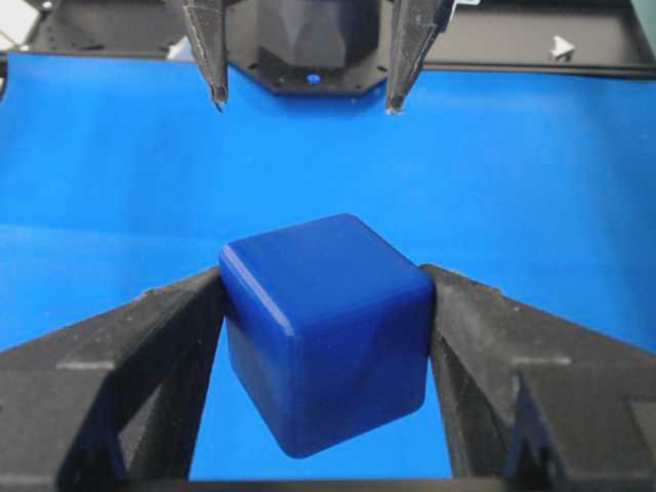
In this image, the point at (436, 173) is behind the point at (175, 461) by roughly 18.5 inches.
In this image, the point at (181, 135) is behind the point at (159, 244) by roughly 3.2 inches.
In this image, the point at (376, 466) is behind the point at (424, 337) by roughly 11.1 inches.
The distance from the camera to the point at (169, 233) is 21.2 inches.
